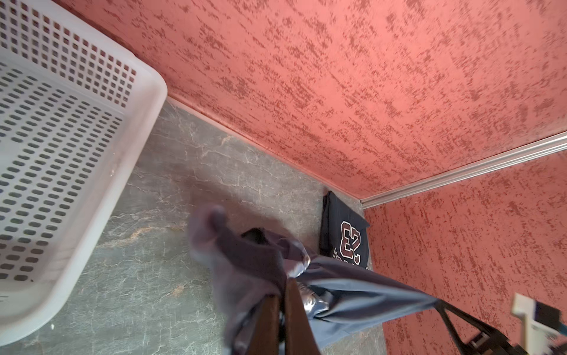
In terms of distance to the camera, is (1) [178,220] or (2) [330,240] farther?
(2) [330,240]

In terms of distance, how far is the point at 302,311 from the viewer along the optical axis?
0.240 feet

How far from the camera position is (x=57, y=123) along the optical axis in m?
0.304

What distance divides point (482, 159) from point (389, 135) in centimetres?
37.2

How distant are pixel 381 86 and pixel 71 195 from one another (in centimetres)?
58.2

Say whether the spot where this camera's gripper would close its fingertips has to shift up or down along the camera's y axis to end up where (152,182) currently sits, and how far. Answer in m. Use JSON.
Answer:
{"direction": "up", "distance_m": 0.039}

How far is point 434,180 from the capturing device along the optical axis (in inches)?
29.76

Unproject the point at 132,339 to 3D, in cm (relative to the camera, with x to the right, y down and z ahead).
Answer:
(-21.6, 22.2, 28.7)

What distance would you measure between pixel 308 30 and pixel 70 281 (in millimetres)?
448

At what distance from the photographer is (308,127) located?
1.795 feet

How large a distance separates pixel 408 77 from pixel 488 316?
2.209 ft

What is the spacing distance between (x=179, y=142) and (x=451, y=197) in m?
0.895

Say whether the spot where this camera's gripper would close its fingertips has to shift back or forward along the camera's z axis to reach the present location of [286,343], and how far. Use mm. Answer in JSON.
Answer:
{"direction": "back", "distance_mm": 30}

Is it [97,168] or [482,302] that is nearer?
[97,168]

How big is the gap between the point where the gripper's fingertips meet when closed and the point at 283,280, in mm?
5

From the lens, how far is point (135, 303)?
30.2 centimetres

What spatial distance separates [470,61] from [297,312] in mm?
534

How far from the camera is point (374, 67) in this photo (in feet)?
1.295

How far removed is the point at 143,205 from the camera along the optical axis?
350 mm

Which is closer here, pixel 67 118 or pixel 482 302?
pixel 67 118

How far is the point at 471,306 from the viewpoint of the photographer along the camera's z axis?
597 millimetres

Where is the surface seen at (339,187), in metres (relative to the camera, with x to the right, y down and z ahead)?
(0.245, 0.046, 0.847)

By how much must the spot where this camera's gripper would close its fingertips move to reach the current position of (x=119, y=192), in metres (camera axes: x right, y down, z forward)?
(-0.205, -0.031, 0.155)

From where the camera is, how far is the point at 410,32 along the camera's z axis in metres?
0.341

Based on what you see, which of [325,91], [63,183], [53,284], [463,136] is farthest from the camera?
[463,136]

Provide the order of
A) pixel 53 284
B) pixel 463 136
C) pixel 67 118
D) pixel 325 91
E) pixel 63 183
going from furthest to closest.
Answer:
pixel 463 136, pixel 325 91, pixel 67 118, pixel 63 183, pixel 53 284

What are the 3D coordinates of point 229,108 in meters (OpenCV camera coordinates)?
(-0.132, -0.158, 0.501)
